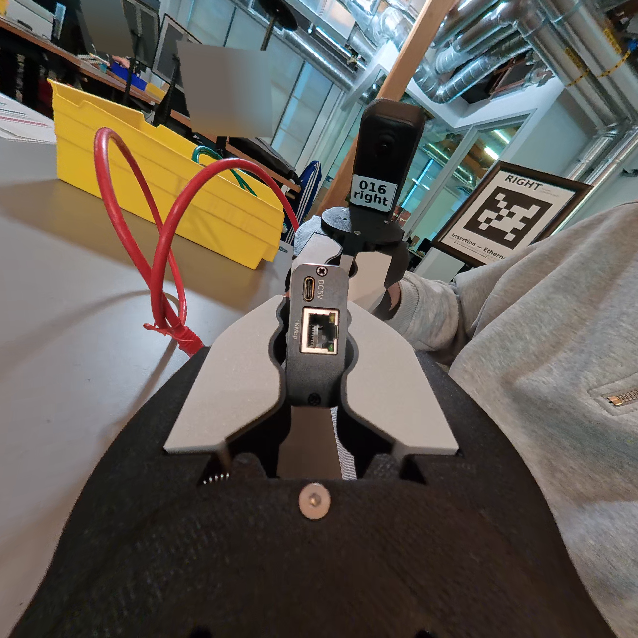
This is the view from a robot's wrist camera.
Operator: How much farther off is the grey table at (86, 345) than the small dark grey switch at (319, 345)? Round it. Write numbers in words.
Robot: Seven centimetres.
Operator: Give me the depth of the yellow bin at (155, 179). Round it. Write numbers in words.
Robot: Thirty-four centimetres.
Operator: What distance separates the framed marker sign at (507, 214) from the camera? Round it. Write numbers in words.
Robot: Seventy-five centimetres.
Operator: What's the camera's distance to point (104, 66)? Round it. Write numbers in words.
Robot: Two hundred eighty-one centimetres.
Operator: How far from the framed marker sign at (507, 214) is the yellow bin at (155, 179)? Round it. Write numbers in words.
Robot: Eighty-five centimetres.
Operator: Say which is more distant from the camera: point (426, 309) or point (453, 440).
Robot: Point (426, 309).
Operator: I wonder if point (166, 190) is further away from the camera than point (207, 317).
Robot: Yep.
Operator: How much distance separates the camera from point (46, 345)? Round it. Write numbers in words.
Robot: Sixteen centimetres.
